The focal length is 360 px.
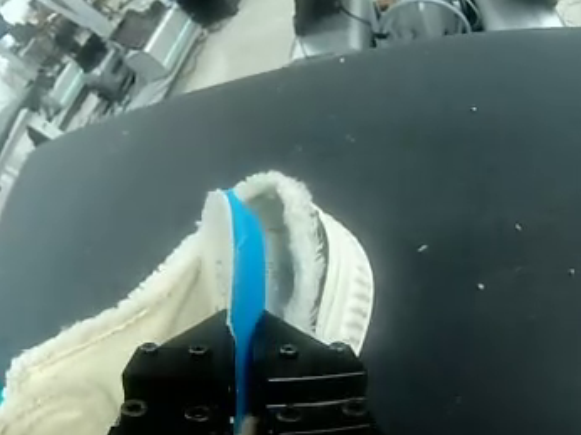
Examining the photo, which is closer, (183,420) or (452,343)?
(183,420)

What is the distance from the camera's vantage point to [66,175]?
369 mm

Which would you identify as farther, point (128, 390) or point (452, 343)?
point (452, 343)

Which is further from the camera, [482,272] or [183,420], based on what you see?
[482,272]

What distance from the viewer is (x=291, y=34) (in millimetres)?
1355

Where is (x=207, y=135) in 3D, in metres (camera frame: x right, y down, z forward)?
(-0.063, -0.062, 0.260)

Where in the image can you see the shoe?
(313, 259)

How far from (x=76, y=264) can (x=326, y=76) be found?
0.864 feet

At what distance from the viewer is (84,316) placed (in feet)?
0.797

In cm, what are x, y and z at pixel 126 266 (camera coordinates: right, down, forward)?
(-11.9, 3.8, 24.2)

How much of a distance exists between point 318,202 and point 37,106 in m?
1.267

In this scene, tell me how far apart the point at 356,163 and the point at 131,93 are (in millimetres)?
1902

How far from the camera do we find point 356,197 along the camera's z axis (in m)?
0.181

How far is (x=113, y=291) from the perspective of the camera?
23.9 cm

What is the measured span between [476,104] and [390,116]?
1.99 inches

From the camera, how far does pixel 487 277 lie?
0.134 meters

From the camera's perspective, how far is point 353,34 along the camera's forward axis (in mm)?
821

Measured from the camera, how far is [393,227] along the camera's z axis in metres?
0.165

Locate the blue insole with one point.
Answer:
(240, 266)
